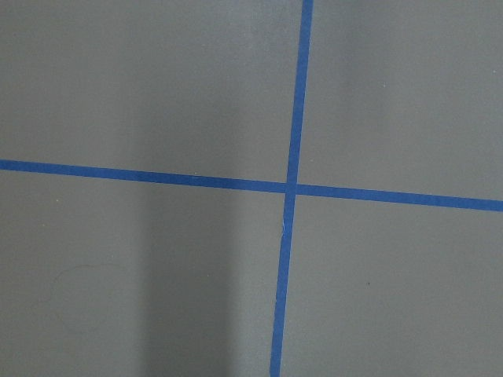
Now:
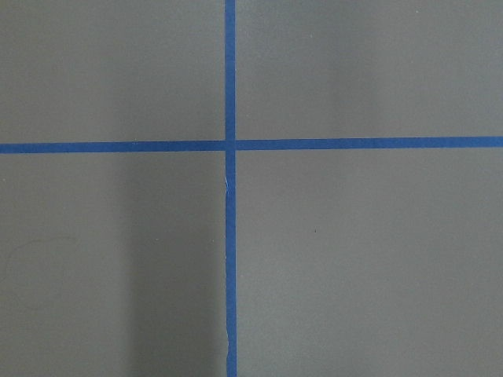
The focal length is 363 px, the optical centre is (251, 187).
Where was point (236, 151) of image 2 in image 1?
[297, 195]
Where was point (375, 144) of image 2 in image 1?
[439, 202]
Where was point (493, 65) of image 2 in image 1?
out of view
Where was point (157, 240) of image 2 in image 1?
[208, 277]
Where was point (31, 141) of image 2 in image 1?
[88, 165]
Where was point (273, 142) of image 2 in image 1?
[335, 189]
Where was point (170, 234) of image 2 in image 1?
[221, 272]
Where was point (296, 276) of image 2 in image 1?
[345, 327]
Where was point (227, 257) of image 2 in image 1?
[277, 300]
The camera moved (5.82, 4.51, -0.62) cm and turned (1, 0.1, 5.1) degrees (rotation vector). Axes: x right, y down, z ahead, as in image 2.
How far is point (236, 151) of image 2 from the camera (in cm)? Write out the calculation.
In image 1: (297, 195)
Lens distortion: small
Corrected for the turn = (297, 195) rotated by (-1, -0.1, -5.1) degrees = (297, 197)
Shift in x = 297 - 236 = 61 px
Pixels from centre = 297 - 251 = 46 px
Depth = (focal length * move right - pixels from centre * move ahead) / shift = (363 * 5.82 - 46 * (-0.62)) / 61 = (2112.66 - (-28.52)) / 61 = 2141.18 / 61 = 35.1 cm
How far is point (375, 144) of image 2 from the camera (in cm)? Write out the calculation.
In image 1: (439, 202)
Lens distortion: small
Corrected for the turn = (439, 202) rotated by (-1, -0.1, -5.1) degrees = (439, 192)
Shift in x = 439 - 375 = 64 px
Pixels from centre = 439 - 251 = 188 px
Depth = (focal length * move right - pixels from centre * move ahead) / shift = (363 * 5.82 - 188 * (-0.62)) / 64 = (2112.66 - (-116.56)) / 64 = 2229.22 / 64 = 34.8 cm
